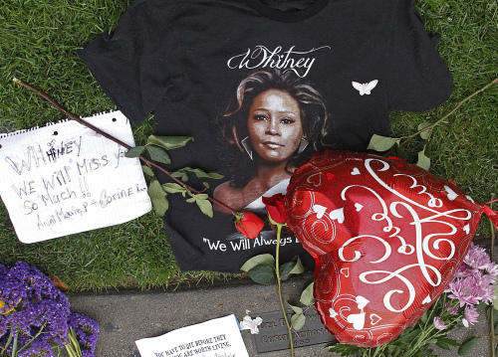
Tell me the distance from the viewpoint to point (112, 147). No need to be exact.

40 inches

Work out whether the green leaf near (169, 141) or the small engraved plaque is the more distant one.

the small engraved plaque

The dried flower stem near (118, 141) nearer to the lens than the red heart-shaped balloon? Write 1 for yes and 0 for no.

0

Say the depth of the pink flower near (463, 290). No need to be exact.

37 inches

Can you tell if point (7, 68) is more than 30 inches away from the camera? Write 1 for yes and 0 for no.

1

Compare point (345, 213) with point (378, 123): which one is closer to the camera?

point (345, 213)

